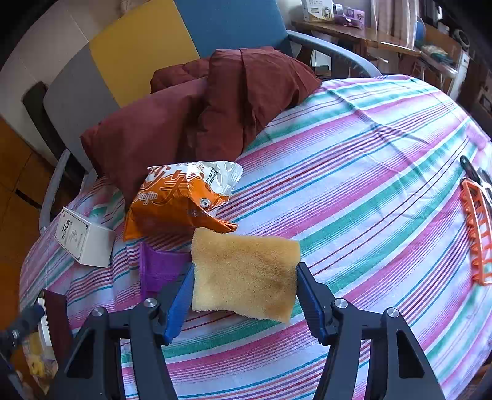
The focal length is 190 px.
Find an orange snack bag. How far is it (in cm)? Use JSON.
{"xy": [176, 198], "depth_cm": 13.4}
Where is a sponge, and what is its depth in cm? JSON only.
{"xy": [245, 275], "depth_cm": 11.3}
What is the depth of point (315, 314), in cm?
7.2
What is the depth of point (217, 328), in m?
0.147
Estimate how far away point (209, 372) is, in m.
0.127
